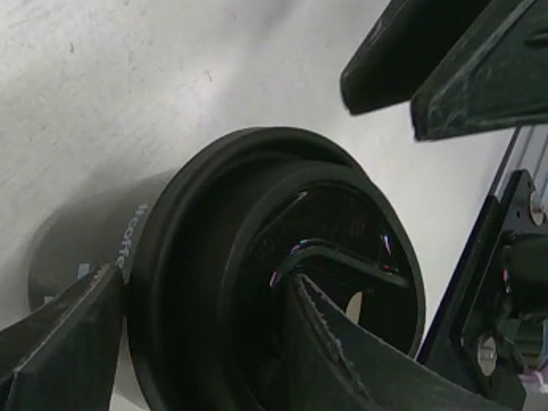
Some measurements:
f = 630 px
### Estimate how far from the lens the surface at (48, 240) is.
21.9 cm

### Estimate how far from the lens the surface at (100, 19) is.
24.7 cm

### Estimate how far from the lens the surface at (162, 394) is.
13.3 cm

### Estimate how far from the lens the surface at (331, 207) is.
15.6 cm

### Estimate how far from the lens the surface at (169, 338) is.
13.6 cm

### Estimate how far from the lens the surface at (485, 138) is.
51.0 cm

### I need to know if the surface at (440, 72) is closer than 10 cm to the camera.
no

